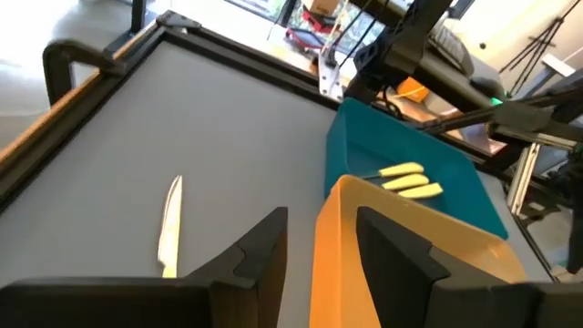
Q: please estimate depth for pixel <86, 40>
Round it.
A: About 168cm
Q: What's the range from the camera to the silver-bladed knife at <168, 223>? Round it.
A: About 27cm
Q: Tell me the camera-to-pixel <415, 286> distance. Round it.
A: About 6cm
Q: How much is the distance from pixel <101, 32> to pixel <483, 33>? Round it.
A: About 301cm
